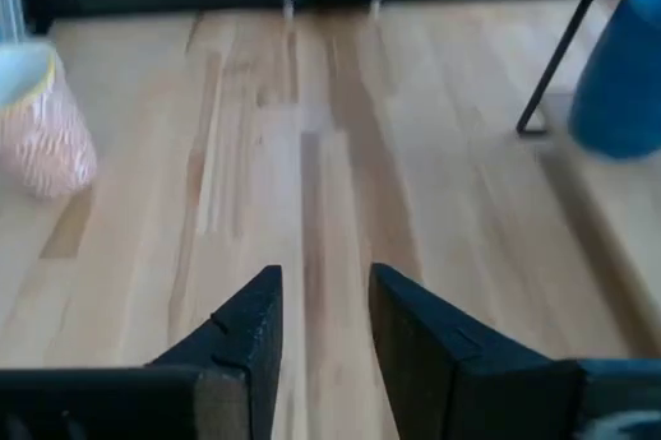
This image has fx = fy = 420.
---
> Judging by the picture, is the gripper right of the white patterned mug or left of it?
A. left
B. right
B
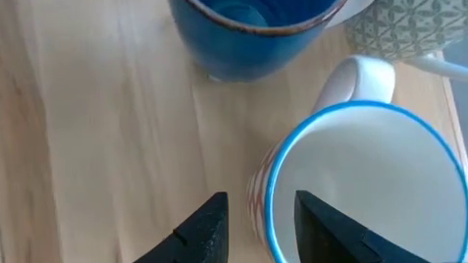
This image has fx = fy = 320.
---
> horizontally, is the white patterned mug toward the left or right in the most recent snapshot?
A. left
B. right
B
